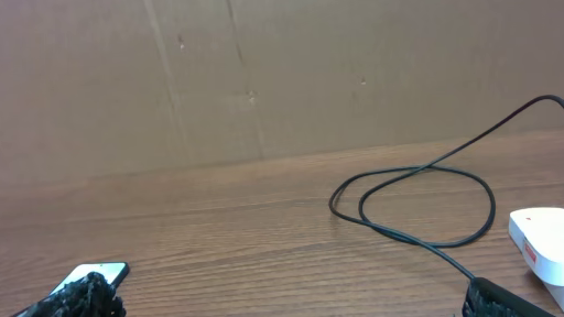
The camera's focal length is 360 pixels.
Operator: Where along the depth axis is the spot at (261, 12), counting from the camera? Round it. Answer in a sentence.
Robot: In this image, the depth of the spot at (261, 12) is roughly 0.55 m.
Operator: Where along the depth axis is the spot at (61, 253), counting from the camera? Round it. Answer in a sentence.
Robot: In this image, the depth of the spot at (61, 253) is roughly 0.50 m.
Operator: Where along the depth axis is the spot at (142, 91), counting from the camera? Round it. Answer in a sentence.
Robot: In this image, the depth of the spot at (142, 91) is roughly 0.64 m.
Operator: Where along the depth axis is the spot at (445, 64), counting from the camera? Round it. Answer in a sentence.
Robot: In this image, the depth of the spot at (445, 64) is roughly 0.53 m.
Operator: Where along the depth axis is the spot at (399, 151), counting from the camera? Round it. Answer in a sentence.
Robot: In this image, the depth of the spot at (399, 151) is roughly 0.57 m.
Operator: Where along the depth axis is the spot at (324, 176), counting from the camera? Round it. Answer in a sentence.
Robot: In this image, the depth of the spot at (324, 176) is roughly 0.55 m.
